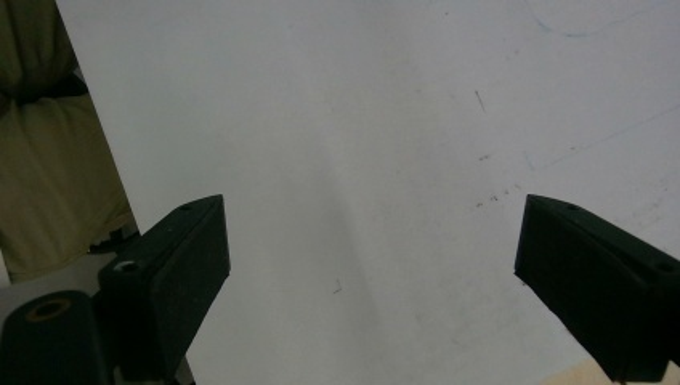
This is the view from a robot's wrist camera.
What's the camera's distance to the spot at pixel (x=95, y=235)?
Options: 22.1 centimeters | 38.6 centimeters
38.6 centimeters
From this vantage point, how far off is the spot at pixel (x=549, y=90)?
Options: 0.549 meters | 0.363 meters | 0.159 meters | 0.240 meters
0.240 meters
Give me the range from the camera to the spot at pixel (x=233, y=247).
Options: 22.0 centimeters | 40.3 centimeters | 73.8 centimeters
22.0 centimeters
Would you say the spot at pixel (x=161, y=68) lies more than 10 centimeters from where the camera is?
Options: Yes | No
Yes
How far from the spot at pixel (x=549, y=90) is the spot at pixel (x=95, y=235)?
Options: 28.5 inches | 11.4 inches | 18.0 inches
18.0 inches
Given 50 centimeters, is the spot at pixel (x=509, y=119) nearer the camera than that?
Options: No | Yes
Yes
